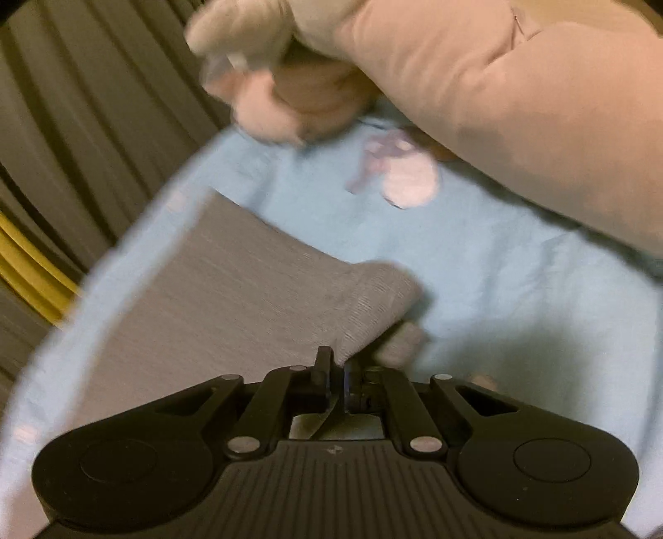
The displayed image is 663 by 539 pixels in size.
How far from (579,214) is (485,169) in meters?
0.072

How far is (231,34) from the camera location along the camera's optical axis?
16.3 centimetres

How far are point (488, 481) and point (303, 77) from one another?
336mm

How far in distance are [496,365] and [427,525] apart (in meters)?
0.124

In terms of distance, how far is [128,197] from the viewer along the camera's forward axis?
913mm

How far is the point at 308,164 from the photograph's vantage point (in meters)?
0.323

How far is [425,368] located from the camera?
0.150 meters

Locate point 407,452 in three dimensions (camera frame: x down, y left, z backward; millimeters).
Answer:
(34, -15, -53)

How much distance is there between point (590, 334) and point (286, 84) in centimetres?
34.2

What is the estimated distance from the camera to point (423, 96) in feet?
0.564

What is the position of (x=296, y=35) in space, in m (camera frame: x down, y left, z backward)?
(-0.223, 0.033, -0.208)

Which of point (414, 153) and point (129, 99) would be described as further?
point (129, 99)

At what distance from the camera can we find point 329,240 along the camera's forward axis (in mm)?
242

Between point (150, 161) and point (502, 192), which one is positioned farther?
point (150, 161)

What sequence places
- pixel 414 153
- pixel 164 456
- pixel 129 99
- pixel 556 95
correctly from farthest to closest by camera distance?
1. pixel 129 99
2. pixel 414 153
3. pixel 556 95
4. pixel 164 456

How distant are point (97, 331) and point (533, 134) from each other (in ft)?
1.739

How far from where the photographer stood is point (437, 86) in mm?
157

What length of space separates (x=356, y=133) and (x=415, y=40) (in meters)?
0.182

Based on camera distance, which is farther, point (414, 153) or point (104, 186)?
point (104, 186)

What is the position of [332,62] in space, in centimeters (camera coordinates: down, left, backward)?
(-22.0, 0.1, -24.8)

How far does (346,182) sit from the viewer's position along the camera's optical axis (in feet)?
0.920

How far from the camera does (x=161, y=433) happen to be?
0.176 feet

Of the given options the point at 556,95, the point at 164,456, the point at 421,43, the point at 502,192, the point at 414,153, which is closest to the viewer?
the point at 164,456
